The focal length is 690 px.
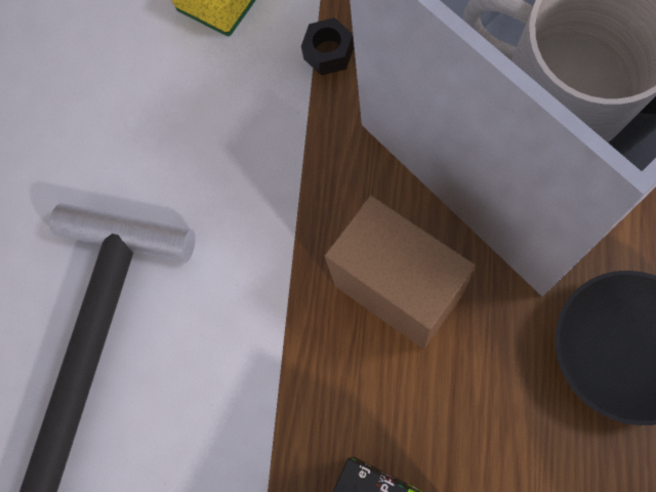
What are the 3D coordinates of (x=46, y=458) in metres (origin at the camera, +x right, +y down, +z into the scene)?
(-0.199, 0.151, 0.494)

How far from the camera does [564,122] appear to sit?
1.057 ft

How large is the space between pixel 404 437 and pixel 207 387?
0.15 metres

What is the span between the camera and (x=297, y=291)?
1.764 feet

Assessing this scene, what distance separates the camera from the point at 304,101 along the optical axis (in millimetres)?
584

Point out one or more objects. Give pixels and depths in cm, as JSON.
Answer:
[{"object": "bowl", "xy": [634, 347], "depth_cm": 49.9}, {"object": "mug", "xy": [595, 52], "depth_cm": 44.5}, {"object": "hammer", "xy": [92, 323], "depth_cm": 52.0}, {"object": "nut", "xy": [323, 35], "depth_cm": 58.8}]

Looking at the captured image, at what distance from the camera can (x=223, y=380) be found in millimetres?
524

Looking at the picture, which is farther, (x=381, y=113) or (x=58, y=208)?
(x=58, y=208)

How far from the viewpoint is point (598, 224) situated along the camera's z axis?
0.36 meters

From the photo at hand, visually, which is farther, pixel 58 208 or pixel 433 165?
pixel 58 208

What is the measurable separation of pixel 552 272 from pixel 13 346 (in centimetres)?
41.1

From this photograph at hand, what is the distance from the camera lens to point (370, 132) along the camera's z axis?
569 mm

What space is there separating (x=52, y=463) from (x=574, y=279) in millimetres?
405

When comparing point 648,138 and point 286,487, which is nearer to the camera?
point 286,487

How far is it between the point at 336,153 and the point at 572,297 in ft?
0.71

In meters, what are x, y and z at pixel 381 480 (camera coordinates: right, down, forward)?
(0.033, 0.143, 0.422)

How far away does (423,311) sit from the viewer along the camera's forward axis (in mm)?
433

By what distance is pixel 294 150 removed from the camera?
0.57 m
